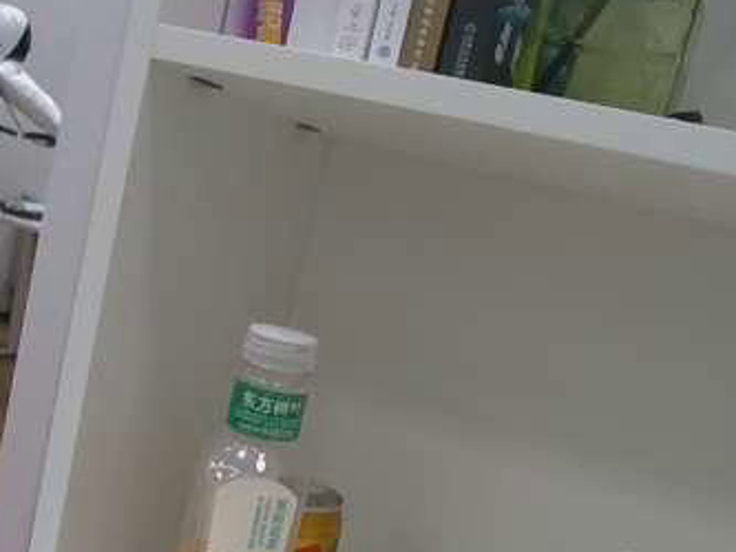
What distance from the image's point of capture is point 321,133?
67.6 centimetres

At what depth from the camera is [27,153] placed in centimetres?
438.0

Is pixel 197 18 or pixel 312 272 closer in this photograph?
pixel 197 18

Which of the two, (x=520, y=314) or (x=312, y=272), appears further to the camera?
(x=312, y=272)

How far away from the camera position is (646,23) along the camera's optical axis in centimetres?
49.3

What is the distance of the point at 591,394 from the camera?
61.9cm

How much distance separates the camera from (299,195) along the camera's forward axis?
2.198ft

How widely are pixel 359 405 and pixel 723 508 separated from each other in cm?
27.8

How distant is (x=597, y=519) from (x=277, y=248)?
30.9 centimetres

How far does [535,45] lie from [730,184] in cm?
16.7

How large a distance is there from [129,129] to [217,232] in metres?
0.116

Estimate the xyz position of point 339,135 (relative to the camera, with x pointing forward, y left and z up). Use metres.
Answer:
(0.662, 0.021, 0.103)

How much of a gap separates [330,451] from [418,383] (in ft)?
0.308

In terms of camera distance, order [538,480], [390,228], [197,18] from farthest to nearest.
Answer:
[390,228] → [538,480] → [197,18]

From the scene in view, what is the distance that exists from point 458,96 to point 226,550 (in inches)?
10.31

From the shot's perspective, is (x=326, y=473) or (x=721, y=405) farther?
(x=326, y=473)

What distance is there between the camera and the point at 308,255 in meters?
0.699

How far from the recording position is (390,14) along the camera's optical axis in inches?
18.95

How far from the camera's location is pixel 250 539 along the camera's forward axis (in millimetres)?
456

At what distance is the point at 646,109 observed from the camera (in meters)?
0.492

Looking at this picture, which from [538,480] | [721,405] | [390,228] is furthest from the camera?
[390,228]

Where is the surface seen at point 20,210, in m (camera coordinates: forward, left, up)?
(3.464, 1.365, 0.252)

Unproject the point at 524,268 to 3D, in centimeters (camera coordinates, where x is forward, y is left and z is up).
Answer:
(63.9, -11.5, 0.5)
